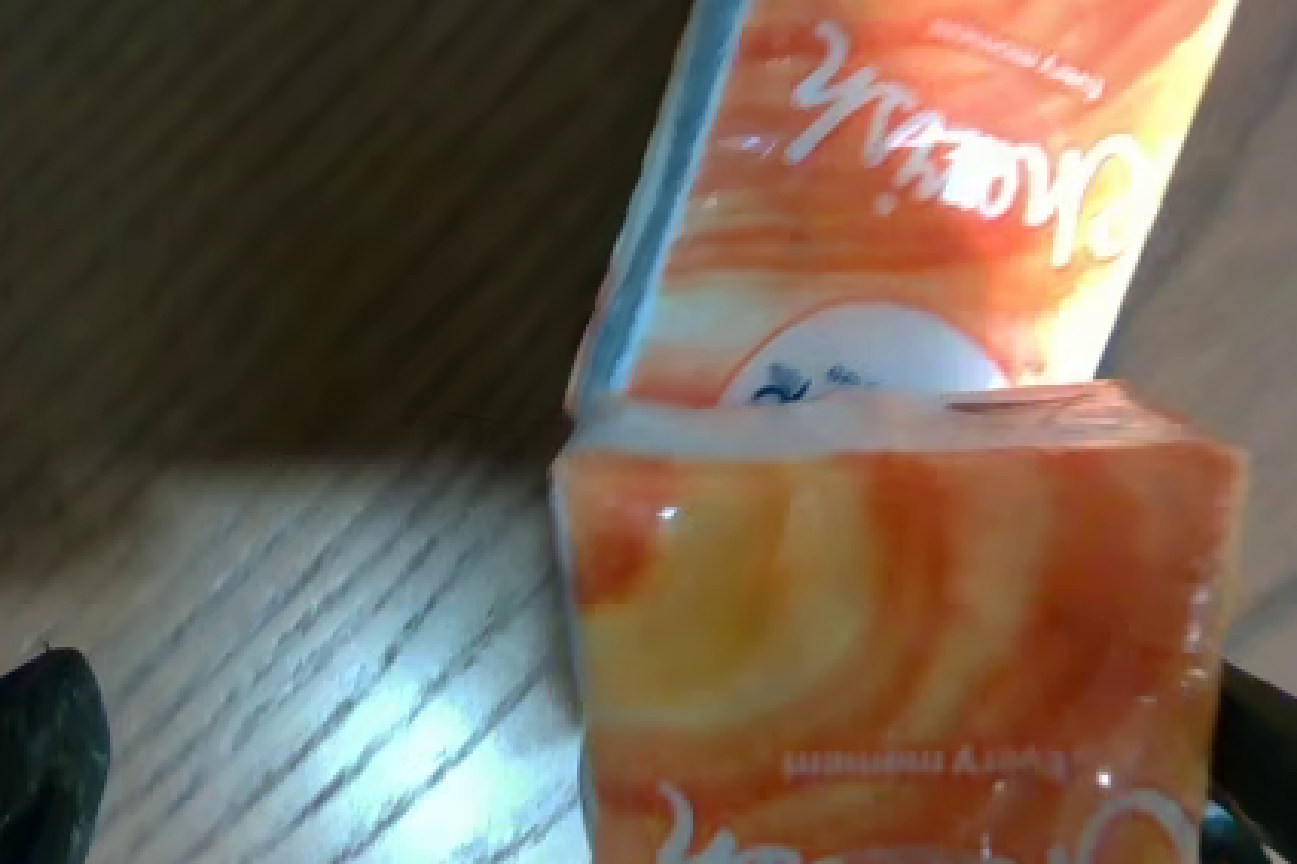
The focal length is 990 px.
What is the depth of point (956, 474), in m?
0.07
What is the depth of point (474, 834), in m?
0.14
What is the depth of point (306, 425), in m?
0.12
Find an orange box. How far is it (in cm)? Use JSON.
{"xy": [904, 581], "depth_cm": 7.4}
